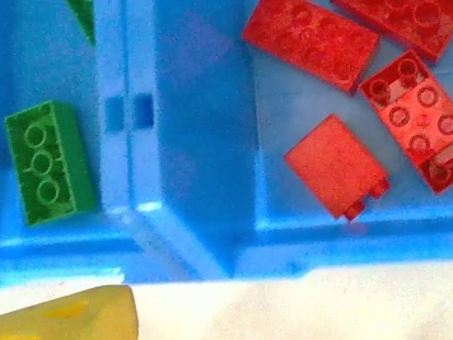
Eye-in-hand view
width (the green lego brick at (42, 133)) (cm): 3.8
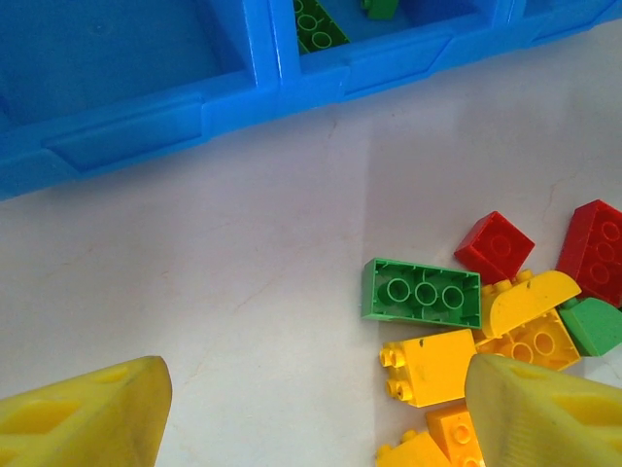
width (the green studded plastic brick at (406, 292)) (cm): 3.3
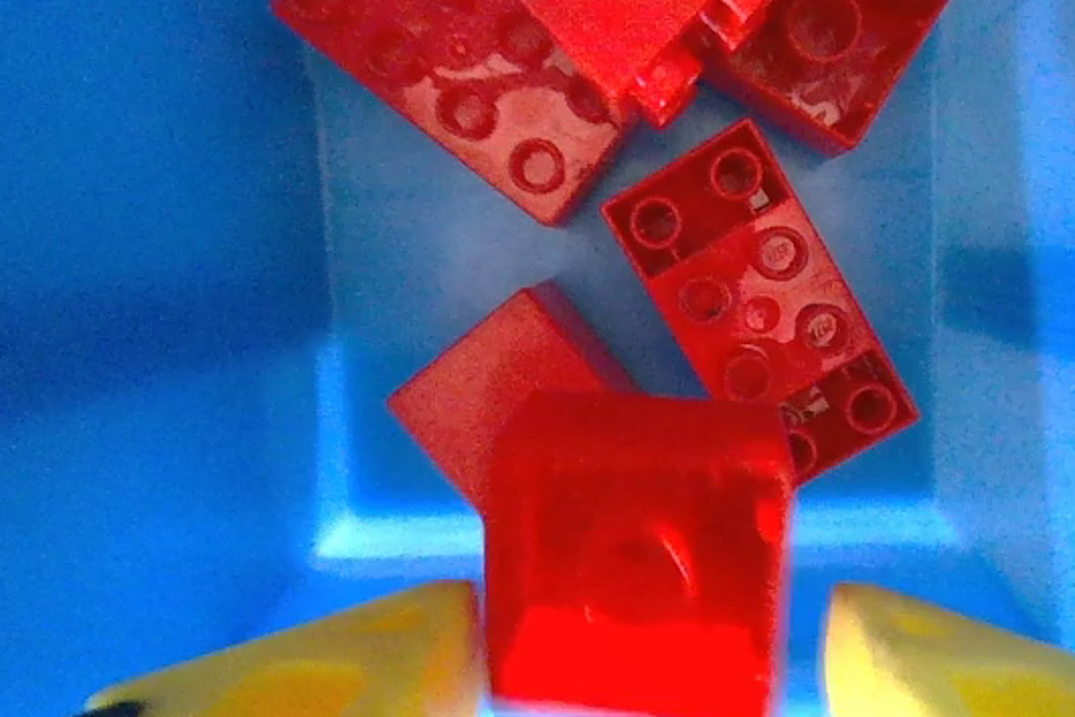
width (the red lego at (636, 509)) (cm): 3.0
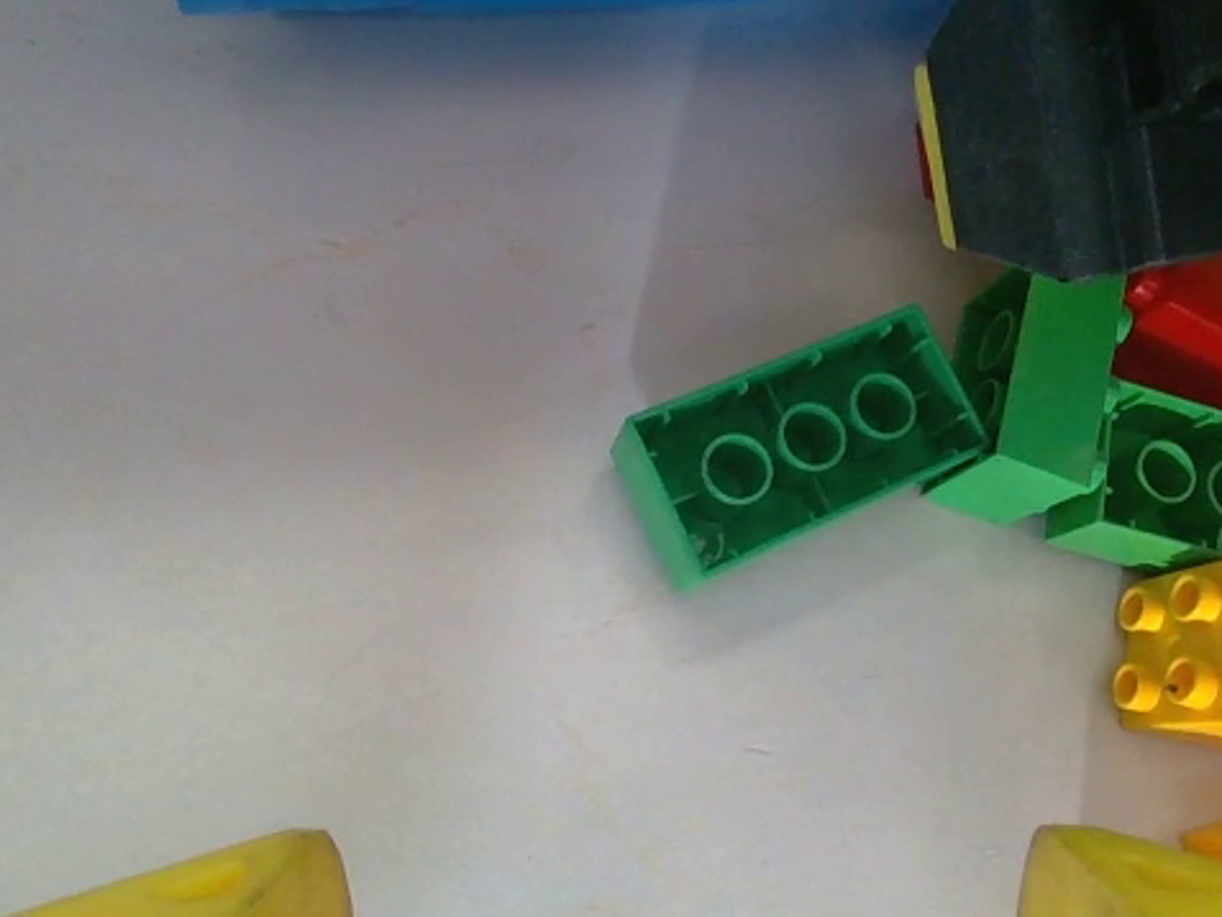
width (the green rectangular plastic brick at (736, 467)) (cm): 3.0
